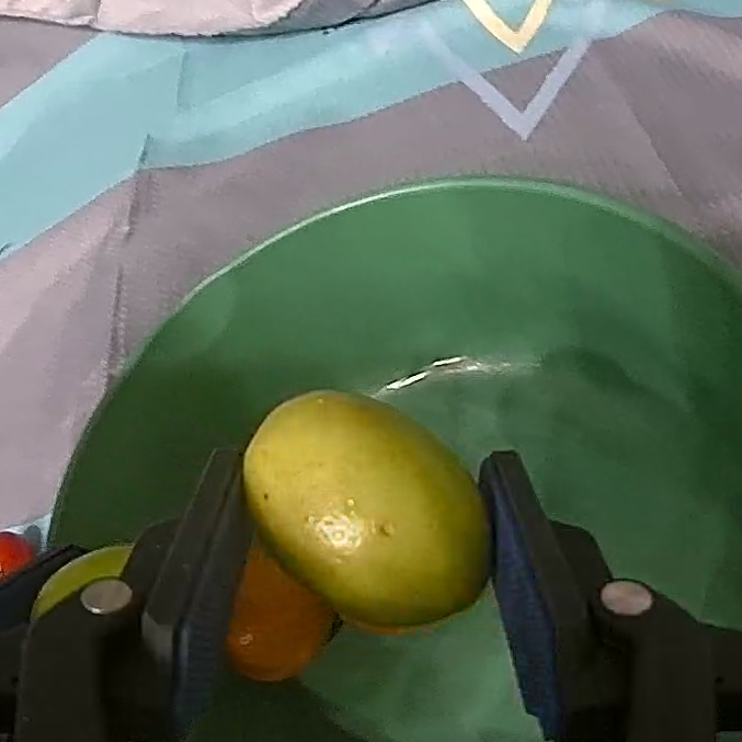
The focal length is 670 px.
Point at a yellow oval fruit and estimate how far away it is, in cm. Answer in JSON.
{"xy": [369, 525], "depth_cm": 9.5}
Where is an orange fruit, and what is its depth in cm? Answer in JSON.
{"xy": [271, 624], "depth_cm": 17.7}
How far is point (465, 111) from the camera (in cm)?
31.2
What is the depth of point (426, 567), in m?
0.095
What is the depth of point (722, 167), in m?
0.245
